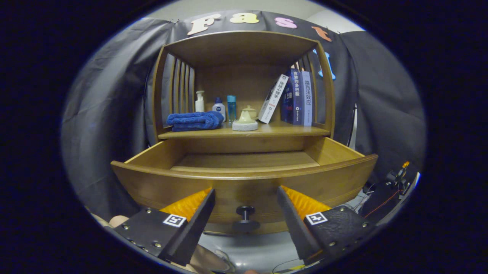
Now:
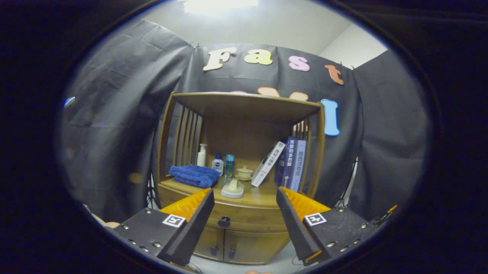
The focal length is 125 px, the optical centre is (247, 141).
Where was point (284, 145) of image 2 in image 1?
[288, 77]
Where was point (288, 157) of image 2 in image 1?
[295, 87]
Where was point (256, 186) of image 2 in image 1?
[266, 123]
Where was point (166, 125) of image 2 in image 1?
[160, 71]
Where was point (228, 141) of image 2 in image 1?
[225, 87]
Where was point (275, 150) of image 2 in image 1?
[279, 82]
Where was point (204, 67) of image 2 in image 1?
[188, 33]
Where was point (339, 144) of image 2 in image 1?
[337, 87]
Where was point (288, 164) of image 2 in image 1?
[296, 94]
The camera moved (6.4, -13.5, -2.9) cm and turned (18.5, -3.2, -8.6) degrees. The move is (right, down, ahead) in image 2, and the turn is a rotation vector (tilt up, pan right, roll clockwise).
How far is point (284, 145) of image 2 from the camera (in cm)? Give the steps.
In image 1: (288, 77)
Lens distortion: too large to triangulate
Depth by eye ≈ 52.5 cm
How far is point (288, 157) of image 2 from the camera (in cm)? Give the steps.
In image 1: (295, 87)
Lens distortion: too large to triangulate
Depth by eye ≈ 48.7 cm
